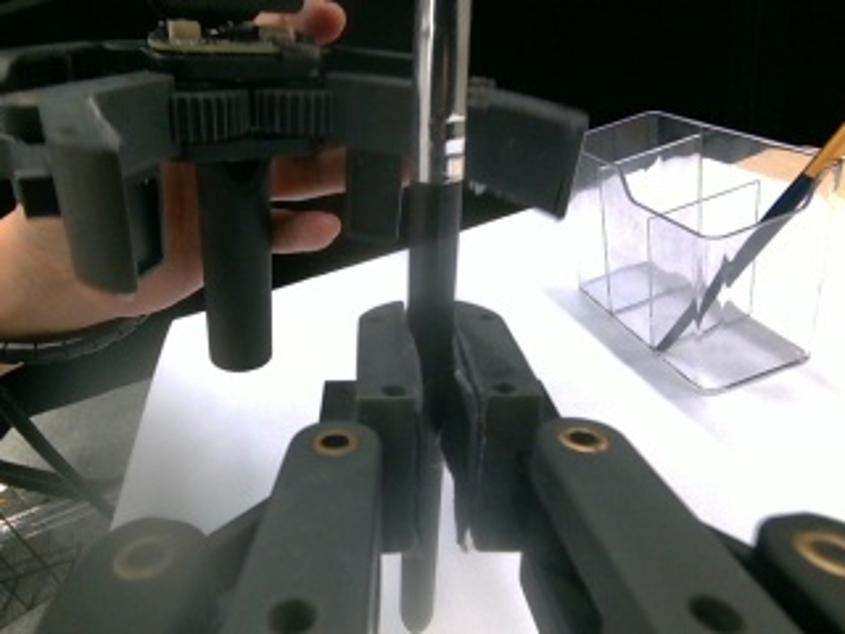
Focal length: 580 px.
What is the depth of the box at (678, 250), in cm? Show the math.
True span ≈ 12.3 cm
Edge pixels: (575, 228), (820, 282)
Span in pixels = √((820 - 575)² + (282 - 228)²) = 251 px
Distance = focal length · true span / span in pixels = 580 · 12.3 / 251 = 28.4 cm
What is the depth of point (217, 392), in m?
0.395
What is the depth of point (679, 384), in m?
0.285
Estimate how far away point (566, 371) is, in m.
0.316
